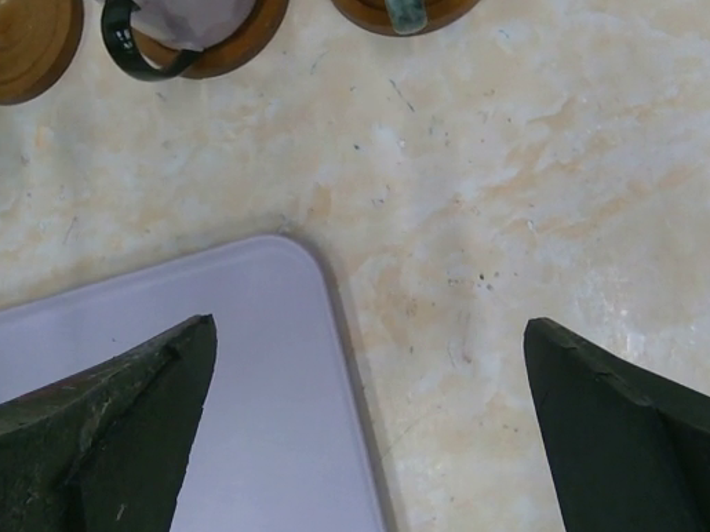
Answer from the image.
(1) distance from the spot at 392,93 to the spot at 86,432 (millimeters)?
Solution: 261 mm.
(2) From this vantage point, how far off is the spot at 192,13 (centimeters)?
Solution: 28 cm.
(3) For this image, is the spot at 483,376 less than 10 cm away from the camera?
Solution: No.
